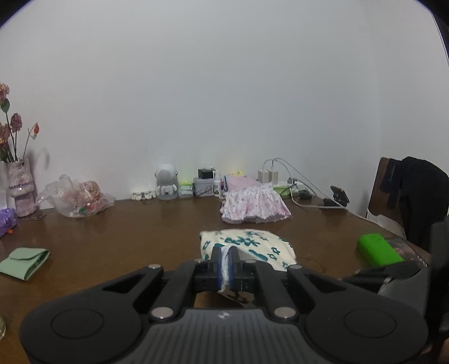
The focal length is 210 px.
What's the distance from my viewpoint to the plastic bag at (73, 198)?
Approximately 55.8 cm.
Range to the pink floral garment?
Close to 54.4 cm.
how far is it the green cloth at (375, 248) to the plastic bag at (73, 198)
82.8 cm or so.
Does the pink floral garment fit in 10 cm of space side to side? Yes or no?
No.
